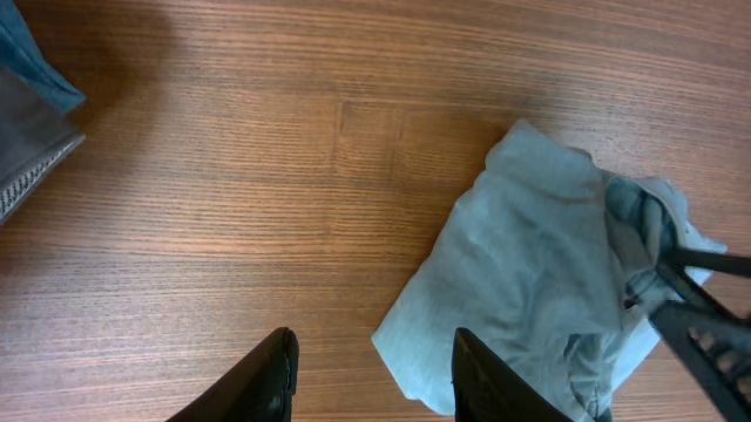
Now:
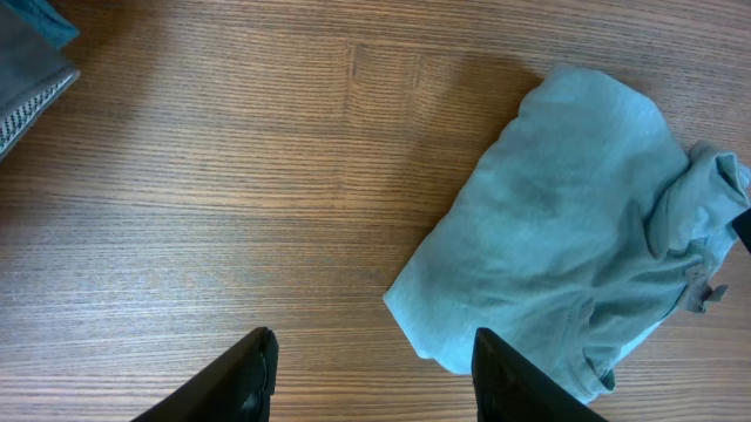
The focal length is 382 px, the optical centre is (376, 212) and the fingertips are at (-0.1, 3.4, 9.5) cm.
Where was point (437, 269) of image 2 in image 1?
[419, 309]
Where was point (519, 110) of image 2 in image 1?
[485, 161]
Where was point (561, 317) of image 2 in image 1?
[539, 355]
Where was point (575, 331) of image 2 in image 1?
[556, 365]
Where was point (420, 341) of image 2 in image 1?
[406, 381]
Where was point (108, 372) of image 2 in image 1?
[97, 420]
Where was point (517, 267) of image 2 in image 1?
[492, 307]
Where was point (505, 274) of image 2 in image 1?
[482, 314]
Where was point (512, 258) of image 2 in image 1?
[487, 298]
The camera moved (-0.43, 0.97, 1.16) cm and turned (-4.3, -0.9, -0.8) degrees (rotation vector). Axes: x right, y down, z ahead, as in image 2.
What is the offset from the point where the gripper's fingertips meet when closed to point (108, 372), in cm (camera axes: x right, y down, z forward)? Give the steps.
In image 1: (97, 420)
Lens distortion: small
With the camera's turn undone = (97, 420) rotated by (4.3, 0.9, 0.8) degrees = (113, 379)
Parallax in y = 379 - 372 = 7 px, too small to triangulate
Depth by eye ~ 25.0 cm
Right of the camera ~ -17.8 cm
Down from the camera ~ 10.6 cm
From the fingertips = (right, down, depth) - fingertips = (-17.8, 10.6, 25.0) - (-0.1, 3.4, 9.5) = (-17.7, 7.2, 15.5) cm
Is that point where the fingertips would close? no
